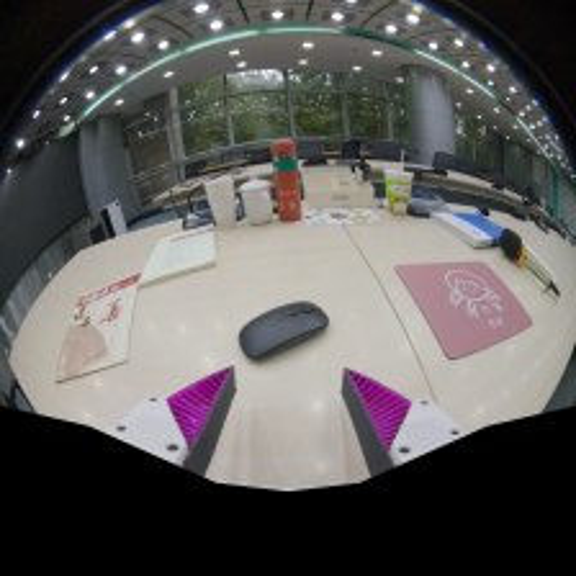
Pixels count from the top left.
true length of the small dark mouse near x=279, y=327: 11cm
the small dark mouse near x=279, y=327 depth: 26cm
